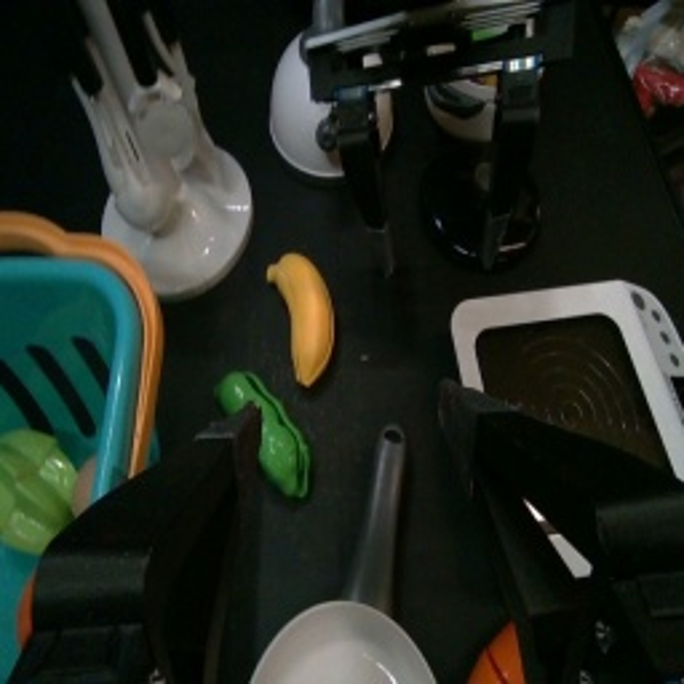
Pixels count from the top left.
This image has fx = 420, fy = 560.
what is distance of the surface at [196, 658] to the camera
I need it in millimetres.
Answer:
97
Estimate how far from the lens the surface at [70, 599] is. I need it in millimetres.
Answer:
68
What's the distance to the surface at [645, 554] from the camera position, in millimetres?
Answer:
72
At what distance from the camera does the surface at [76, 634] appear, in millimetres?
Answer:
69
